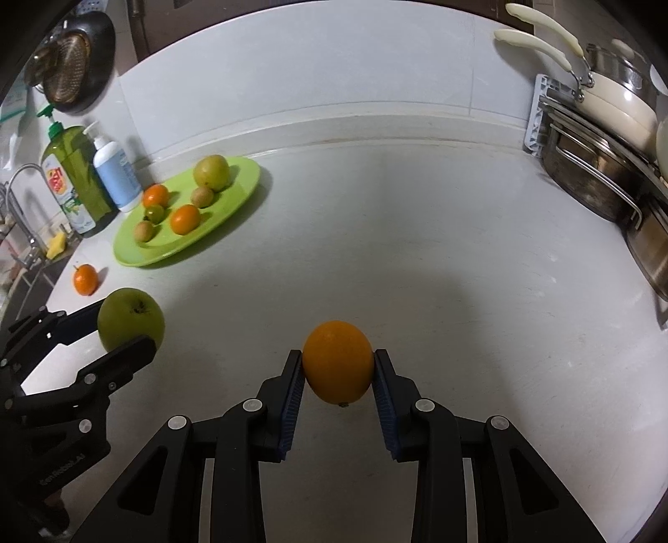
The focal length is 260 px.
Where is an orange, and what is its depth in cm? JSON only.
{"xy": [337, 355], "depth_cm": 10.2}
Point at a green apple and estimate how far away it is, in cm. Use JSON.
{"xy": [128, 313], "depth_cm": 11.2}
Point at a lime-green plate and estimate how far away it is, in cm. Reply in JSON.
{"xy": [158, 249], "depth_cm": 22.4}
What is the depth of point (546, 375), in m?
0.125
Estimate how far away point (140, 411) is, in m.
0.133
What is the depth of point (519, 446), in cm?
5.1
